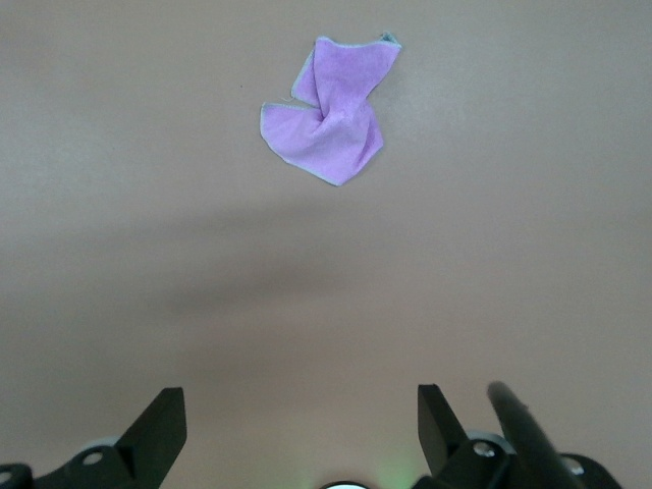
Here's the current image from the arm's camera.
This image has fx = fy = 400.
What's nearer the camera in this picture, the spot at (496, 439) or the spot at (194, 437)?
The spot at (496, 439)

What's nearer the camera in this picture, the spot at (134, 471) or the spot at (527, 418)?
The spot at (134, 471)

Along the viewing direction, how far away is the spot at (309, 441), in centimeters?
About 67.4cm

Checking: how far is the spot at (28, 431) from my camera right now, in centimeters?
About 67.1cm

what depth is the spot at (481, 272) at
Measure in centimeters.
About 59.9cm

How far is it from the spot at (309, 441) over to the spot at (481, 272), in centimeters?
About 40.5cm

